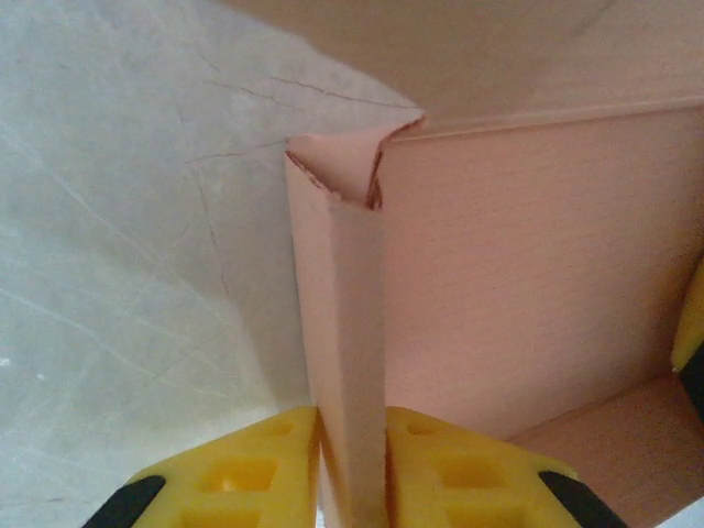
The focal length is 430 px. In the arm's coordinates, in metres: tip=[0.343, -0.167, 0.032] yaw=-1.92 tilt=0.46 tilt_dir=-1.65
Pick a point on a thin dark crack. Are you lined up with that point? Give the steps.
Thin dark crack: at (284, 81)
Where the gripper would land: (323, 393)
Offset right in the picture ~ -0.006 m
Offset up in the picture ~ 0.070 m
Picture right, in the arm's axes = (cos(yaw), sin(yaw)) = (cos(-1.92), sin(-1.92)) = (-0.342, -0.940)
Picture up, in the arm's axes = (-sin(yaw), cos(yaw)) = (0.940, -0.342)
Move = offset right * picture right + offset up * picture up = -0.006 * (-0.342, -0.940) + 0.070 * (0.940, -0.342) = (0.068, -0.018) m
Goal = tip + move = (0.343, -0.167) + (0.068, -0.018) = (0.411, -0.185) m
Distance to move = sqrt(0.068**2 + (-0.018)**2) = 0.070 m
Lined up (within 0.02 m)? 0.070 >= 0.02, so no
